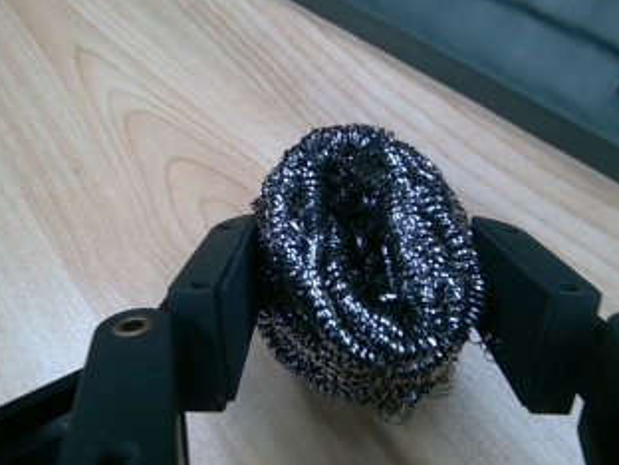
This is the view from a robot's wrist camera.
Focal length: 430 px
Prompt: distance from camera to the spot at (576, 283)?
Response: 7.0 centimetres.

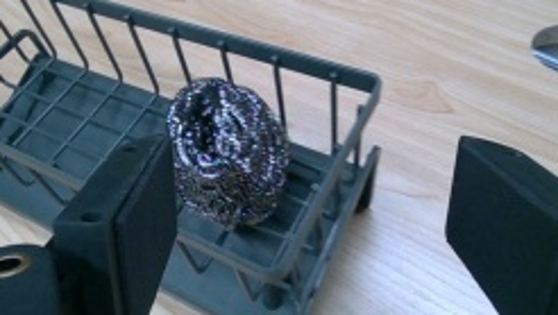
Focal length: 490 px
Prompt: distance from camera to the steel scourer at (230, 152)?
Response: 18.3 centimetres.

